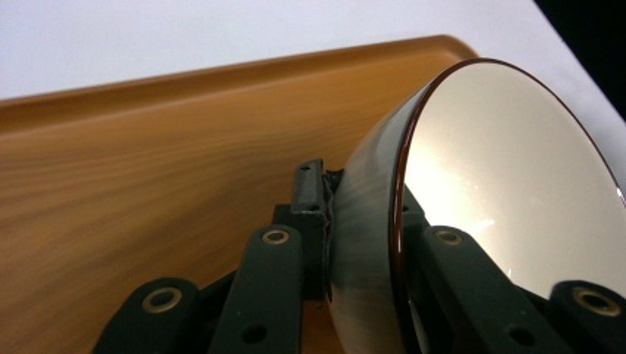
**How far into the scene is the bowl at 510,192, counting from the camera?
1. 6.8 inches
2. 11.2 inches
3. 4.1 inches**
1.

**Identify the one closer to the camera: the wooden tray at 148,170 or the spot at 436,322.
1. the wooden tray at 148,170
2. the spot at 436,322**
2.

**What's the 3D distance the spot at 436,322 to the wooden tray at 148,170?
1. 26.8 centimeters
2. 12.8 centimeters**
2.

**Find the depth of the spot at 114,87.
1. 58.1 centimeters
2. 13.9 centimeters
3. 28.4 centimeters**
2.

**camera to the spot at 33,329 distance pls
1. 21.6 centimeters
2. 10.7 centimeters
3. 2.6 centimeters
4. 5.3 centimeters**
2.

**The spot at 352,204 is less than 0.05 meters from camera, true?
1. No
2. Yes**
1.

